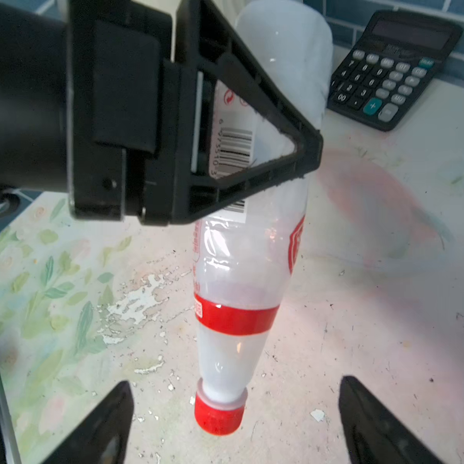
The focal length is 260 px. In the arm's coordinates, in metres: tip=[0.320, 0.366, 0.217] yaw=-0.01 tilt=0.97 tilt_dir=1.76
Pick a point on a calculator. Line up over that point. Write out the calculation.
Calculator: pixel (394, 72)
Where the gripper would land: (287, 387)
Offset right in the image ≈ 0.181 m
Offset up in the image ≈ 0.347 m
Image right, in the arm's axes = (cos(yaw), sin(yaw)) = (cos(-0.01), sin(-0.01)) = (1.000, -0.010)
Image up, in the arm's axes = (-sin(yaw), cos(yaw)) = (0.010, 1.000)
Move = offset right * image right + offset up * image up = 0.181 * (1.000, -0.010) + 0.347 * (0.010, 1.000) = (0.184, 0.345) m
New position = tip + move = (0.320, 0.366) + (0.184, 0.345) = (0.504, 0.711) m
Length of the move = sqrt(0.184^2 + 0.345^2) = 0.391 m
Lined up to begin with (within 0.02 m)? 0.391 >= 0.02, so no
